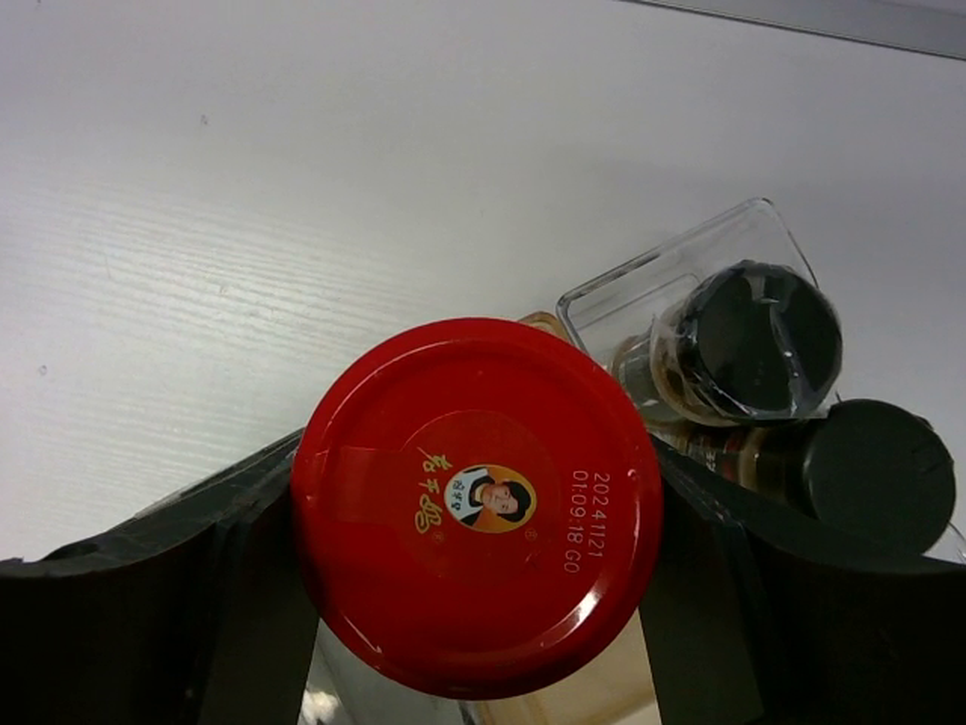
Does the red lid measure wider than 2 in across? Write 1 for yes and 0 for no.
1
